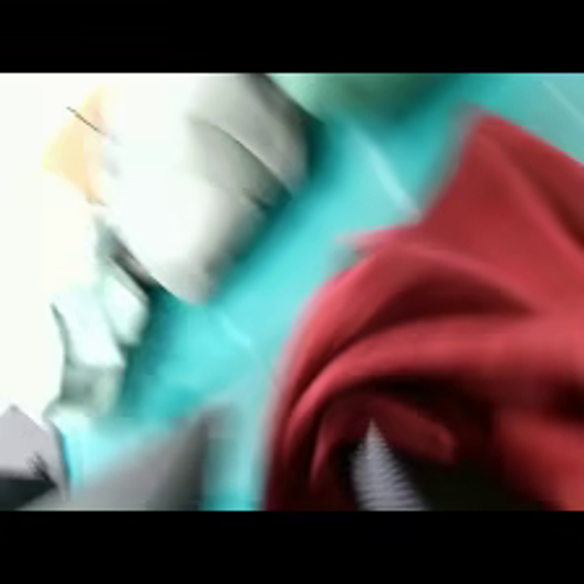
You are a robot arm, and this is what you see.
For this image, determine the depth of pixel (144, 486).
A) 56 millimeters
B) 118 millimeters
C) 251 millimeters
B
In this photo, does pixel (251, 340) lie less than 300 millimeters from the point the shot was taken from?
A) No
B) Yes
A
From the viewpoint of this shot, is pixel (241, 254) under 300 millimeters away?
A) Yes
B) No
B
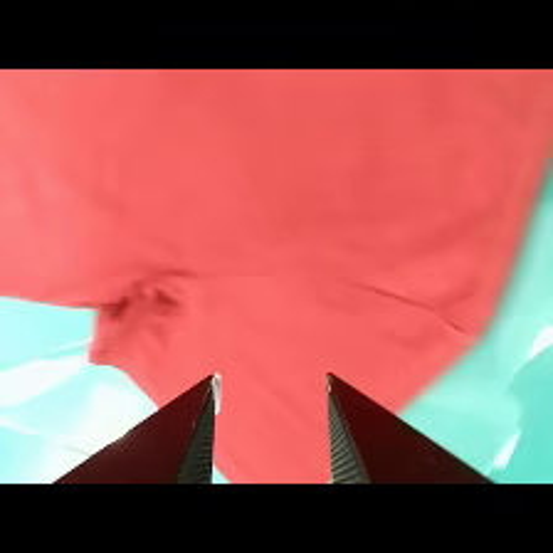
For this image, determine the depth of pixel (423, 396).
A) 634 millimeters
B) 161 millimeters
C) 319 millimeters
C
In this photo, does pixel (193, 413) lie less than 200 millimeters from the point the shot was taken from?
A) Yes
B) No
A
From the viewpoint of this shot, is pixel (349, 336) under 500 millimeters away?
A) No
B) Yes
B
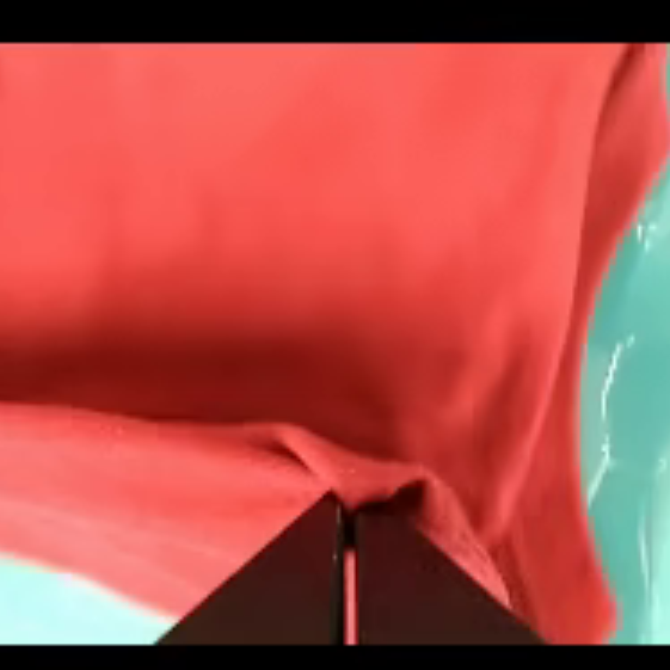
For this image, determine the depth of pixel (413, 553).
A) 27 millimeters
B) 283 millimeters
C) 59 millimeters
D) 129 millimeters
D
In this photo, does pixel (377, 603) lie less than 150 millimeters from the point the shot was taken from?
A) No
B) Yes
B
From the viewpoint of this shot, is pixel (399, 618) under 70 millimeters away?
A) No
B) Yes
A
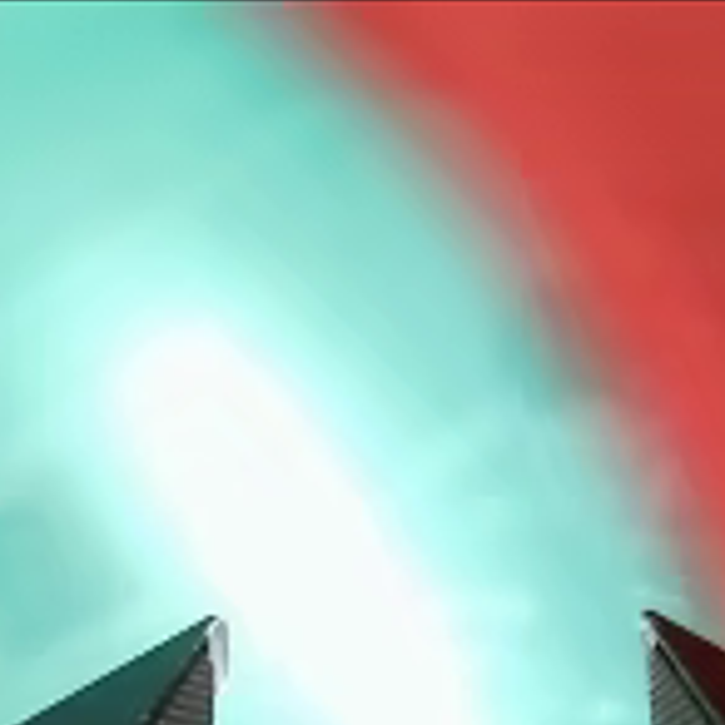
For this image, determine the depth of pixel (677, 211).
A) 137 millimeters
B) 213 millimeters
C) 331 millimeters
C
In this photo, does pixel (409, 186) lie less than 600 millimeters from the point the shot was taken from?
A) Yes
B) No
A
From the viewpoint of this shot, is pixel (255, 692) under 700 millimeters away?
A) No
B) Yes
B
